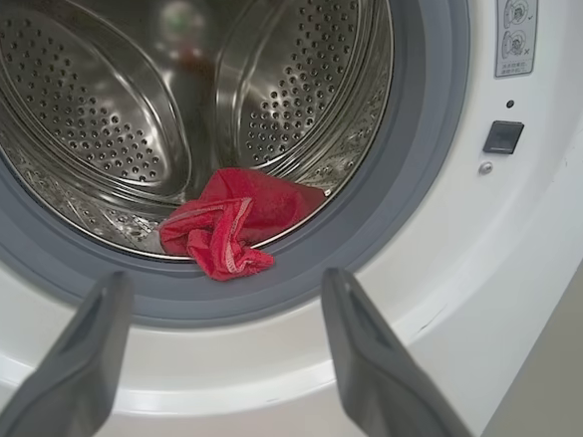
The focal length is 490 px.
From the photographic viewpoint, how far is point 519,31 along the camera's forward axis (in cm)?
32.1

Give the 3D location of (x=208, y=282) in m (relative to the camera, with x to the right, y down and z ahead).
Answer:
(-0.069, 0.055, 0.397)

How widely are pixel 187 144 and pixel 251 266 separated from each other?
0.331m

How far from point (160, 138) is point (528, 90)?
46.3 cm

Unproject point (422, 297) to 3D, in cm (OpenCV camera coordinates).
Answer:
(10.5, 6.6, 40.9)

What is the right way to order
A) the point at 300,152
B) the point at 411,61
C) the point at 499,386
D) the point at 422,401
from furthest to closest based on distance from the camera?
1. the point at 300,152
2. the point at 499,386
3. the point at 411,61
4. the point at 422,401

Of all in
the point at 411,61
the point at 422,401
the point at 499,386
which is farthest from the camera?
the point at 499,386

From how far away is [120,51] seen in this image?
60.7 centimetres

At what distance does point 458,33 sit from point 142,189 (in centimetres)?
48.0

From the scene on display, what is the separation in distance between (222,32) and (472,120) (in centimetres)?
38.5

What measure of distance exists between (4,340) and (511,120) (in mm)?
402

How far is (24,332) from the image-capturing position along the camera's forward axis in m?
0.343

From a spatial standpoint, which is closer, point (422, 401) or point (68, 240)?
point (422, 401)

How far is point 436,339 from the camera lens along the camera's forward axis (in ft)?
1.352

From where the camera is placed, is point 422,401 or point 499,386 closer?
point 422,401

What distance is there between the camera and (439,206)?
14.72 inches

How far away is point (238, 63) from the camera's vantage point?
63.8 centimetres

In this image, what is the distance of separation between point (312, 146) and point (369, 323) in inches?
24.67

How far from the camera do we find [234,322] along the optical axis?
0.385 m

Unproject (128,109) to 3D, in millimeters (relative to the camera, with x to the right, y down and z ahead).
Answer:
(-221, -146, 637)

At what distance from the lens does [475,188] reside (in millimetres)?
371

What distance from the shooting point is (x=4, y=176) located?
0.323 meters

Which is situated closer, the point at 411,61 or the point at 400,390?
the point at 400,390
